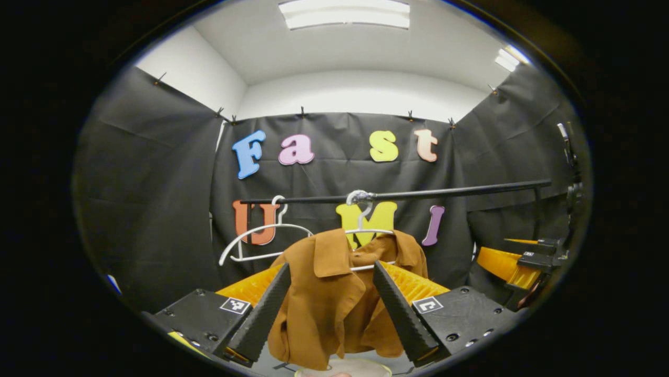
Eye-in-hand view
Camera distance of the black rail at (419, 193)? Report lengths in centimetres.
26.2cm
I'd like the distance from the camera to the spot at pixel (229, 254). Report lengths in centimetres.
75.7cm
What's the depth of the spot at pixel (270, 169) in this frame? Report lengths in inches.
35.5in
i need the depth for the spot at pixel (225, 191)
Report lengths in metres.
0.840m
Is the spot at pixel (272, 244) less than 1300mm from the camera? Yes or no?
Yes
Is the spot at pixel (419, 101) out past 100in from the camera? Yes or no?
No
